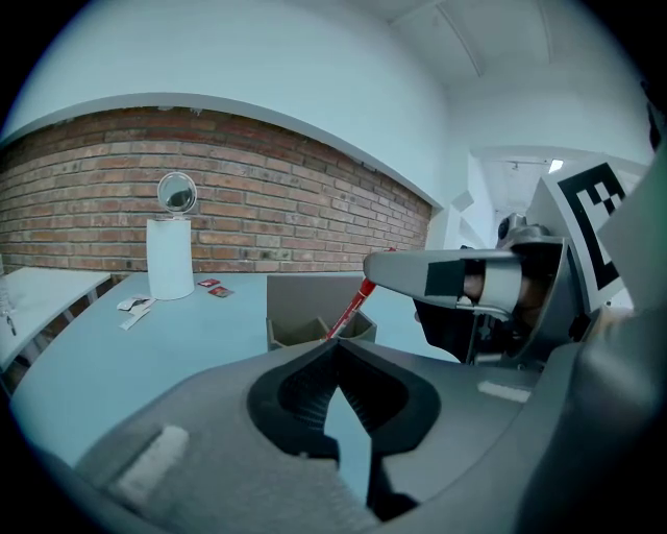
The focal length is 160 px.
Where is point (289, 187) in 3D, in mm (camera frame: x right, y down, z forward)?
(-200, -342, 638)

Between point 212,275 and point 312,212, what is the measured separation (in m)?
0.515

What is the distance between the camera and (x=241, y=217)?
1.849ft

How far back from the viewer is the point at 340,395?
188 millimetres

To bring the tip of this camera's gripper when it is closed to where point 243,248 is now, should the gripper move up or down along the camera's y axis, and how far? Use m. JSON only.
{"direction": "up", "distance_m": 0.120}

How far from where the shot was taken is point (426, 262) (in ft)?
0.267

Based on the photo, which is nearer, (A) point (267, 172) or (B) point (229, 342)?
(B) point (229, 342)

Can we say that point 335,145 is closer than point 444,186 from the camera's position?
Yes

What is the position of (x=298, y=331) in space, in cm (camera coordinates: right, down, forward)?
(-5.3, 9.7, 21.6)

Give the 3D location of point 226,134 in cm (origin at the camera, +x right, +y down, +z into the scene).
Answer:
(-42.0, -51.0, 43.3)

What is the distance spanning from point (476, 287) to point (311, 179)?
30.01 inches

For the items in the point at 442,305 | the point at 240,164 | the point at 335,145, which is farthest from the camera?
the point at 335,145

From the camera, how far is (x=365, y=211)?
90.2 centimetres

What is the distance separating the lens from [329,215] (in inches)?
30.80

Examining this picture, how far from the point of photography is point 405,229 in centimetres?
117.2

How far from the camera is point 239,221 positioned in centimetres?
56.4

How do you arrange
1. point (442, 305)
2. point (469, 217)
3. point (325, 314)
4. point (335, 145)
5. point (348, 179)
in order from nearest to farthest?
point (442, 305), point (325, 314), point (335, 145), point (348, 179), point (469, 217)

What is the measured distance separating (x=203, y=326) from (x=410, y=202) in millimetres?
1375

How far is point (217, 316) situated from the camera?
0.305m

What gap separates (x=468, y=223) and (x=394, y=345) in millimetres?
2401

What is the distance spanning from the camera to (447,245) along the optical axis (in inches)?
52.37

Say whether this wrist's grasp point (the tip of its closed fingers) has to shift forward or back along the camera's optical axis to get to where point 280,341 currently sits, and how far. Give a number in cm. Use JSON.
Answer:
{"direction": "forward", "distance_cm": 9.6}

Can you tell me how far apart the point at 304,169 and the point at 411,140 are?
776 millimetres

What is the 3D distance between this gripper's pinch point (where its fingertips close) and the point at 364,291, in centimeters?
4.2

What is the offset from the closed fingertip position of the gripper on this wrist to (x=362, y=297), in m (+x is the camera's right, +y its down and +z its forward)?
(0.016, -0.024, 0.026)

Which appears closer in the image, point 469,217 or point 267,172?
point 267,172

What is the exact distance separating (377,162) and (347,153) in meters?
0.169
